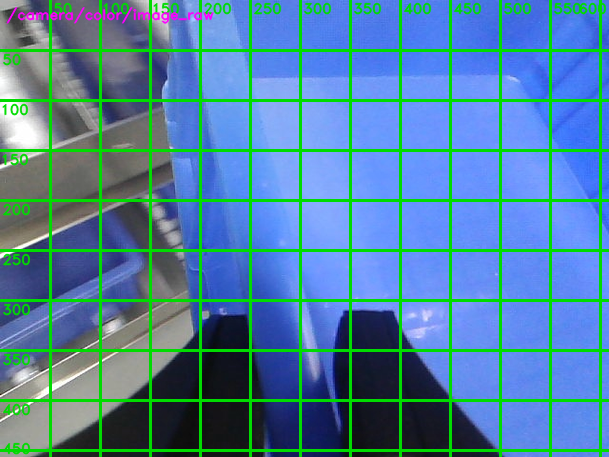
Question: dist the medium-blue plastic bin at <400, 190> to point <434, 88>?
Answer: 10.4 cm

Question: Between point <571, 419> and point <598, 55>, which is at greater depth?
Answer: point <598, 55>

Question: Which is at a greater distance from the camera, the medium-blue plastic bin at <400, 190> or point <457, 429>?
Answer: the medium-blue plastic bin at <400, 190>

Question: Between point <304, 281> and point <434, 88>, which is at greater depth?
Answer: point <434, 88>

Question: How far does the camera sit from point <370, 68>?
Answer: 36.2 cm

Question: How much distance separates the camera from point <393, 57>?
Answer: 35.8 cm

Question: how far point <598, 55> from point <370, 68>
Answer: 16.6 cm

